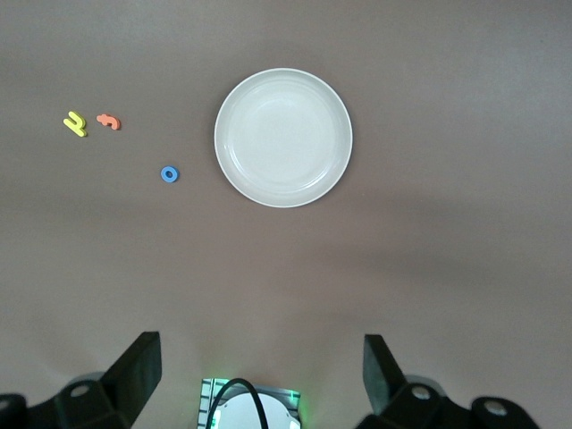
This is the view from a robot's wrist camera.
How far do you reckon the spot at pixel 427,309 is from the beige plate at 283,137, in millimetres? 390
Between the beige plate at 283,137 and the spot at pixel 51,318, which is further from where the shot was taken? spot at pixel 51,318
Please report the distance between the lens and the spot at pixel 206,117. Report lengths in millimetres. 513
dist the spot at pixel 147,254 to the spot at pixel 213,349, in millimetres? 218
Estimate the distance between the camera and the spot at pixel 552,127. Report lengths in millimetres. 505
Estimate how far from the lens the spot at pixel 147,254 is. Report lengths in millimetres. 589
